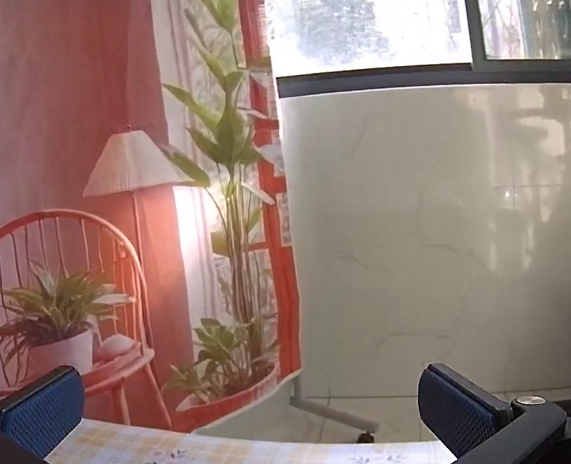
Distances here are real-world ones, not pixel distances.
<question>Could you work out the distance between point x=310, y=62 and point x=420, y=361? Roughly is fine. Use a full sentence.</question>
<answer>As the crow flies, point x=310, y=62 to point x=420, y=361 is 3 feet.</answer>
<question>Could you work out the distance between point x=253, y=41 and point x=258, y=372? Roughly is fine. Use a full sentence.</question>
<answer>As the crow flies, point x=253, y=41 to point x=258, y=372 is 3 feet.</answer>
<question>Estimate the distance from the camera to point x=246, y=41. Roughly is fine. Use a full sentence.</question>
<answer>The range from the camera to point x=246, y=41 is 4 feet.</answer>
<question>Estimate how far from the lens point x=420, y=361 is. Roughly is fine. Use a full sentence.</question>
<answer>In camera coordinates, point x=420, y=361 has a depth of 5 feet.</answer>
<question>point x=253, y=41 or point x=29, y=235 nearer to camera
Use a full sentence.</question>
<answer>Between point x=253, y=41 and point x=29, y=235, the one closer to the camera is point x=29, y=235.</answer>
